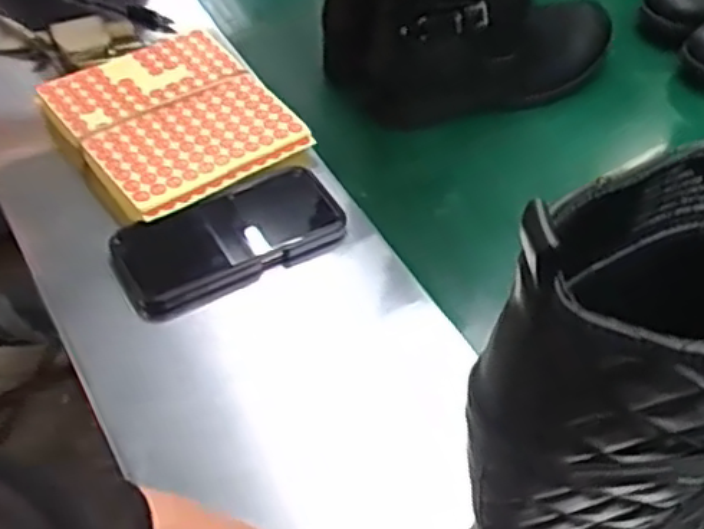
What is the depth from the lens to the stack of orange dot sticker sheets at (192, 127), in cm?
70.8
